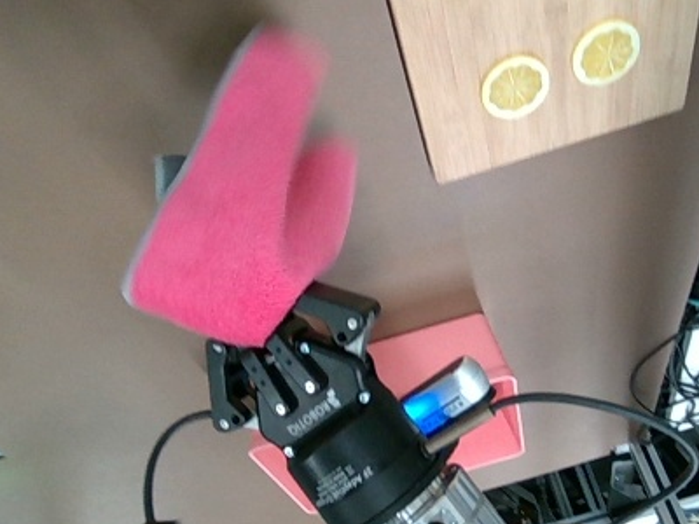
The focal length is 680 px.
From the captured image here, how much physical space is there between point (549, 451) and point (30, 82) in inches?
43.45

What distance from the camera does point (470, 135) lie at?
2.024 ft

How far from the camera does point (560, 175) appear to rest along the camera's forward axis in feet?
2.246

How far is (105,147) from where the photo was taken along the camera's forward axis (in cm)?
57.3

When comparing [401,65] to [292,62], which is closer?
[292,62]

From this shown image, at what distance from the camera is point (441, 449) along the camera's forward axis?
1.189 ft

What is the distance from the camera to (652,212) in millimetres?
757

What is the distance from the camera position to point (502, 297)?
841mm

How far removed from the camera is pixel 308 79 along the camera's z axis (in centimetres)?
42.7

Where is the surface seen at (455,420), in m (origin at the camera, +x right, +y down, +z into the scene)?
(0.057, 0.085, 0.356)

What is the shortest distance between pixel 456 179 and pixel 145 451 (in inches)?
24.71

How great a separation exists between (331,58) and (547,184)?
11.01 inches

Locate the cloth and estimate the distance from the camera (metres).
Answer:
[249,199], 0.332 metres

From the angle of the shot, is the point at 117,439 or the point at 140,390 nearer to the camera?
the point at 140,390

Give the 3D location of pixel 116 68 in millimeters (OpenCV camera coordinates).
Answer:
(-170, -142, 520)

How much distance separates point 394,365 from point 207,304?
0.525 meters

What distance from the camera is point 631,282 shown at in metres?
0.865

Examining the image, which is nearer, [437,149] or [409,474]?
[409,474]
